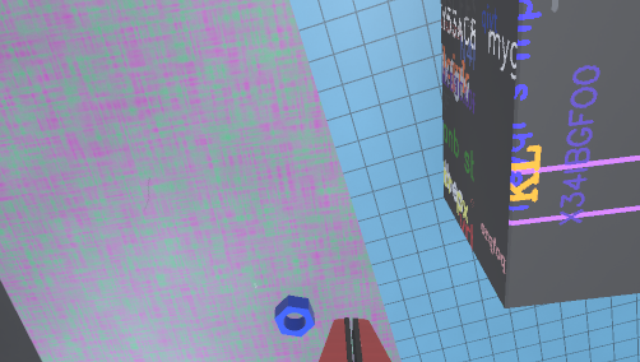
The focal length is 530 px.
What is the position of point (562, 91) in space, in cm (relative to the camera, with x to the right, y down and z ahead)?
(6.8, -2.5, 15.0)

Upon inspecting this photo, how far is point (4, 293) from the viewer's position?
1.166 metres

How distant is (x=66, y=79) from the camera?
0.774 ft

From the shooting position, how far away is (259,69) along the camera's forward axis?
0.776ft

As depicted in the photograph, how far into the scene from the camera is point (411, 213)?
26.7 centimetres

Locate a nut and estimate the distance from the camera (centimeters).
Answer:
(295,324), 28.8 centimeters

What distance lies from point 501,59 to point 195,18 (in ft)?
0.427

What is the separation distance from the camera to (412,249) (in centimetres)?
27.6

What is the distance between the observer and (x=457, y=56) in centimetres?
20.9

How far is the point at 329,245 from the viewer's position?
27.4cm

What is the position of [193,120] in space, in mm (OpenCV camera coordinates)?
(-58, -28, 245)

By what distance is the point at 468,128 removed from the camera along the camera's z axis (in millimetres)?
204
